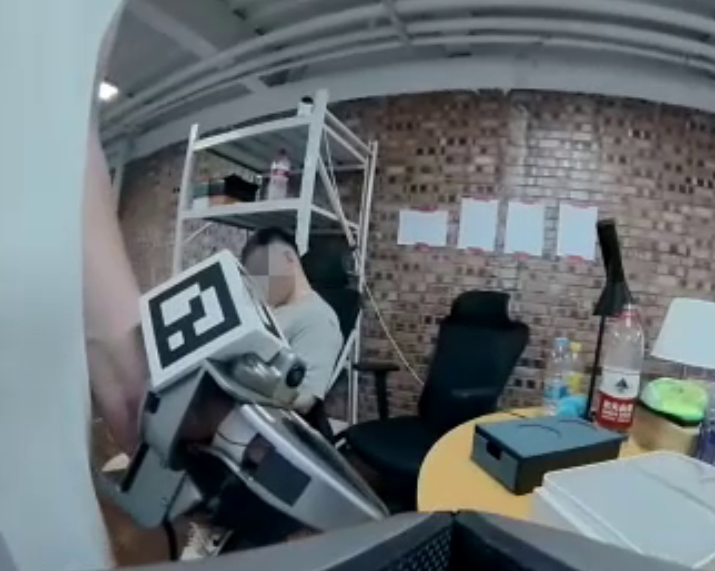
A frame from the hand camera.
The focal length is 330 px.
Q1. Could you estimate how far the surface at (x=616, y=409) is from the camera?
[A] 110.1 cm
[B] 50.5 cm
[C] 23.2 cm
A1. B

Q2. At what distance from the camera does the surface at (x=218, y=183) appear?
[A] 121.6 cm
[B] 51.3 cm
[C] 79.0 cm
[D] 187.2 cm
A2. D

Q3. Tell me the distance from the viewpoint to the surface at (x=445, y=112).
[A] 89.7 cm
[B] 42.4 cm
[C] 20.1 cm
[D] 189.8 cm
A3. D

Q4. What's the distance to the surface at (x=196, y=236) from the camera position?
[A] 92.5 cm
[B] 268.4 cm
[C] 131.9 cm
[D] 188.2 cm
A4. B

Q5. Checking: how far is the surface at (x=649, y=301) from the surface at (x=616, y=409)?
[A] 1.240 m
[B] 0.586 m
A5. A

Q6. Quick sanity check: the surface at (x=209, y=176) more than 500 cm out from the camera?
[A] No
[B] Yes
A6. A

